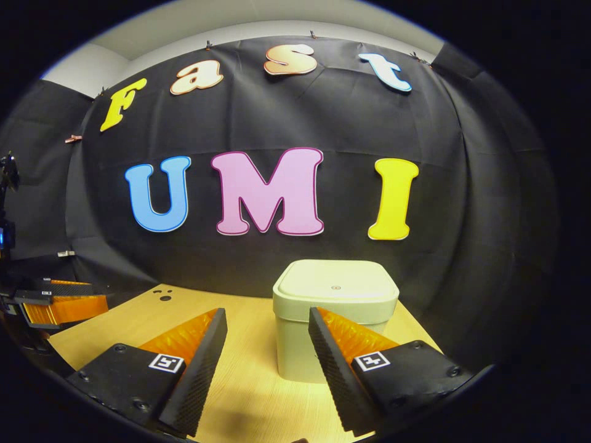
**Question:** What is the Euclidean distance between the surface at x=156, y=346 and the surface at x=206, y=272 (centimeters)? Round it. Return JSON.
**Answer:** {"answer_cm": 71}

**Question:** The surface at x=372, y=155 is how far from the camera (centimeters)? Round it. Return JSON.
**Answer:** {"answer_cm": 55}

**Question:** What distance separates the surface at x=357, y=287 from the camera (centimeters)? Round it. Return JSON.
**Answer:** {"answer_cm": 29}

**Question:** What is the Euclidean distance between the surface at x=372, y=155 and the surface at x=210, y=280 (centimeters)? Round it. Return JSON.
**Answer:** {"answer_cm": 79}

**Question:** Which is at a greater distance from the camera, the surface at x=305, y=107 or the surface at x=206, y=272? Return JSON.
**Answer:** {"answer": "surface at x=206, y=272"}

